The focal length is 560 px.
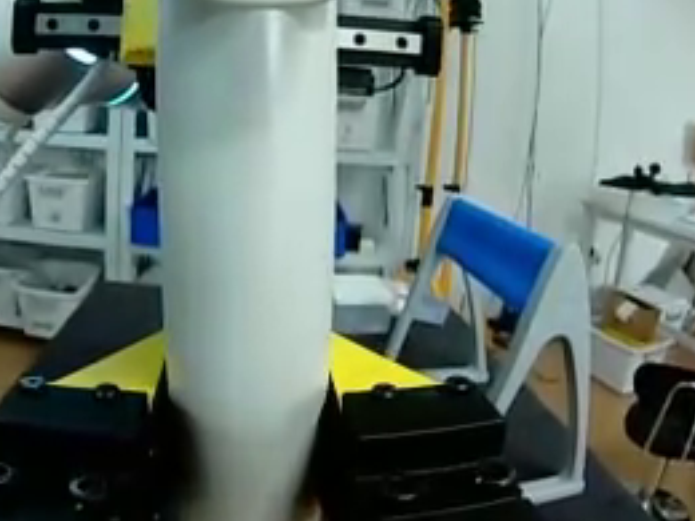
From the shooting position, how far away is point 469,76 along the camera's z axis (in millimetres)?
2344

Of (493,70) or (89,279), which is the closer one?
(89,279)

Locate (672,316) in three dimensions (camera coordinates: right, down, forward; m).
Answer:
(1.744, 0.392, 2.672)

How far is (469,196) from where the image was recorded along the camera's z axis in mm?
2907

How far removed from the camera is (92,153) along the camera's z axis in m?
2.381

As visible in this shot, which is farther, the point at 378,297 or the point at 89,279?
the point at 89,279

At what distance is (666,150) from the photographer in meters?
3.095

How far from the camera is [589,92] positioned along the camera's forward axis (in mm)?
2893

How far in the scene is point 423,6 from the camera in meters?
2.113

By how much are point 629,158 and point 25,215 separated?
10.649ft

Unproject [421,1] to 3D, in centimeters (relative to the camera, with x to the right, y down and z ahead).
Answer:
(32.5, -102.4, 209.7)

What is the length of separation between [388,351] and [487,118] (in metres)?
2.308

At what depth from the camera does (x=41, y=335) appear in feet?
6.874

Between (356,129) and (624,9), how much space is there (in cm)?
198.6

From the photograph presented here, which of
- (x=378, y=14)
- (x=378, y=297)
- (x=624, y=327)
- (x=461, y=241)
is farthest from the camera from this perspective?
(x=624, y=327)

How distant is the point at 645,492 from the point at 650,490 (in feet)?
0.482

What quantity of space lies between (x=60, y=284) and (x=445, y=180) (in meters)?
1.869

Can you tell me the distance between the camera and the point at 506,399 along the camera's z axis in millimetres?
478

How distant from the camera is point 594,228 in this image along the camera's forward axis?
296.2 centimetres

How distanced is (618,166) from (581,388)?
116.91 inches

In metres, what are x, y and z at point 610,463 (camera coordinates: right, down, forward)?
(0.960, 0.773, 1.797)

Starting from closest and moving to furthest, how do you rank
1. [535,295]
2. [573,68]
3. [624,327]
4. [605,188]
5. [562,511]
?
[535,295], [562,511], [624,327], [605,188], [573,68]
